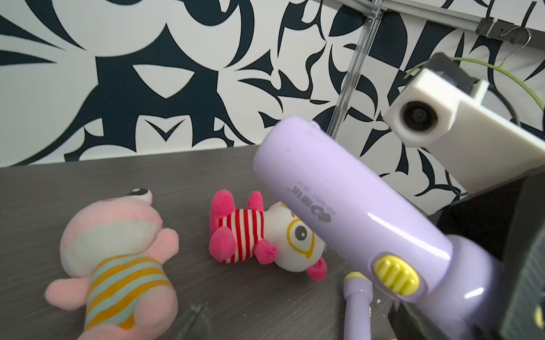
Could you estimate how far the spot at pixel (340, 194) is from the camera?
Approximately 3.8 inches
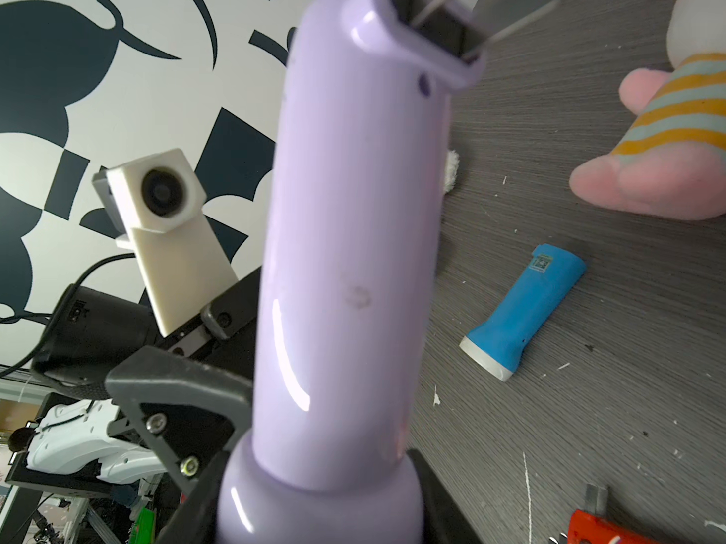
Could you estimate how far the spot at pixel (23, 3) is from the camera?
Approximately 14.9 inches
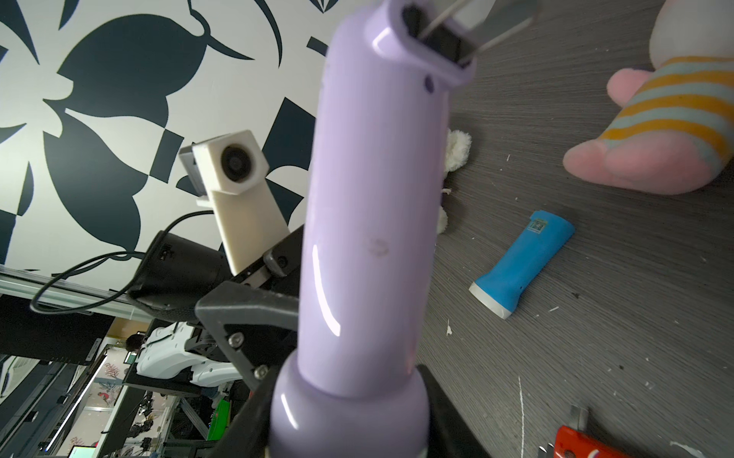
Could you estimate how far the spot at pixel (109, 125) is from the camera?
Approximately 18.3 inches
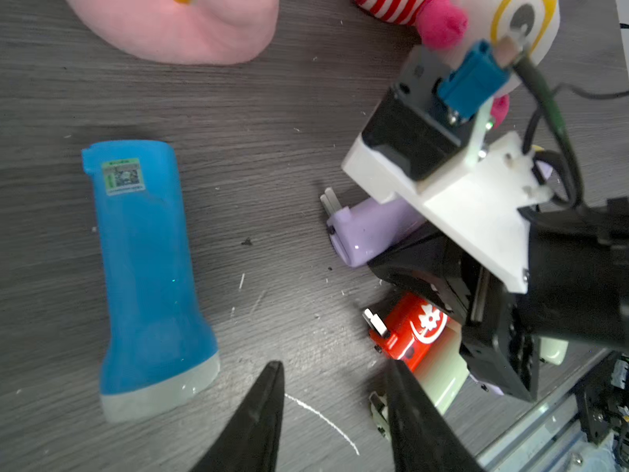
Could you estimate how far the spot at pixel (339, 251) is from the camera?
Approximately 7.4 inches
